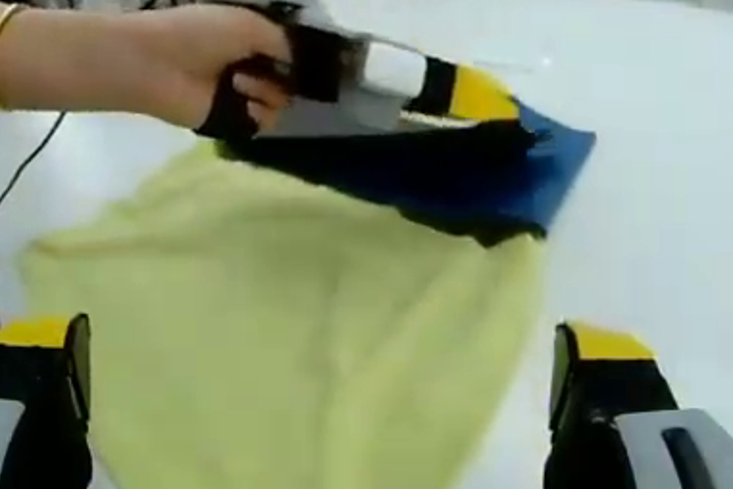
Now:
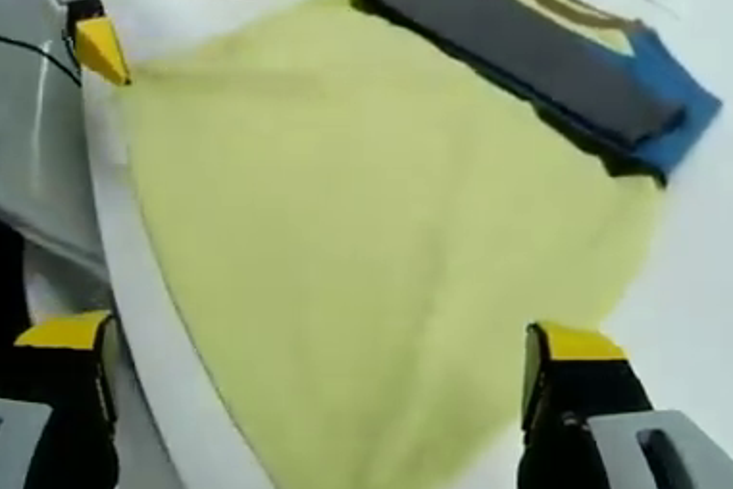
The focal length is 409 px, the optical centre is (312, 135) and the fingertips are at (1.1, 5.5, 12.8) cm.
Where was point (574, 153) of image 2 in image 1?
[444, 238]
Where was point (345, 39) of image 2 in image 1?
[214, 189]
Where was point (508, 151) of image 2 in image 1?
[378, 255]
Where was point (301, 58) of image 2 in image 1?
[178, 214]
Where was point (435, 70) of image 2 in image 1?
[299, 198]
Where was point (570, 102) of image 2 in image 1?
[434, 189]
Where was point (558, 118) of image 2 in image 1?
[424, 211]
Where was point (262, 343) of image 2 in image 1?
[181, 486]
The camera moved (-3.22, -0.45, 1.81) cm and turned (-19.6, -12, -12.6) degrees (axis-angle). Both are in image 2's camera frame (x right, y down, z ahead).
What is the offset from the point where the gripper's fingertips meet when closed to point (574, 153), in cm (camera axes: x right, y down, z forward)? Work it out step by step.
Match in image 1: (444, 238)
Lens distortion: too large to triangulate
Estimated depth ≈ 20.6 cm
Right of the camera ≈ 15.5 cm
Down from the camera ≈ 1.0 cm
From the fingertips = (right, down, depth) - fingertips = (15.5, 1.0, 20.6) - (1.1, 5.5, 12.8) = (14.4, -4.5, 7.8) cm
Between the fingers? no
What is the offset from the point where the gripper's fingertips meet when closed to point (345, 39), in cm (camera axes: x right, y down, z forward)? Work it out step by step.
Match in image 1: (214, 189)
Lens distortion: too large to triangulate
Estimated depth ≈ 32.3 cm
Right of the camera ≈ 2.7 cm
Down from the camera ≈ -7.8 cm
From the fingertips = (right, down, depth) - fingertips = (2.7, -7.8, 32.3) - (1.1, 5.5, 12.8) = (1.6, -13.3, 19.5) cm
Between the fingers? no
